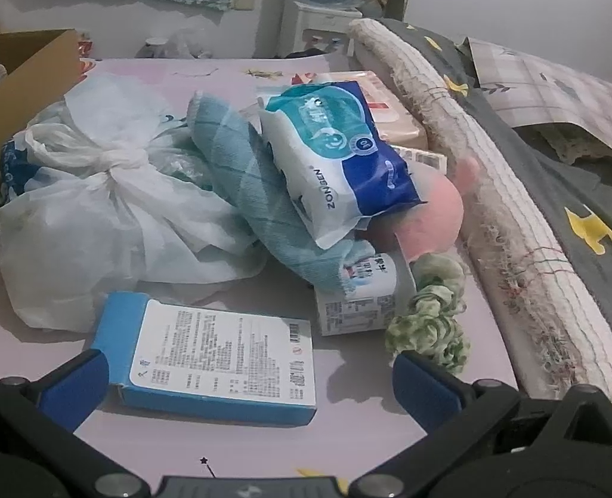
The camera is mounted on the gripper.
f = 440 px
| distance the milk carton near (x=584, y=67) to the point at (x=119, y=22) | no milk carton in this image |
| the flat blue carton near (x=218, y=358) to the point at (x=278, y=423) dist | 52 millimetres |
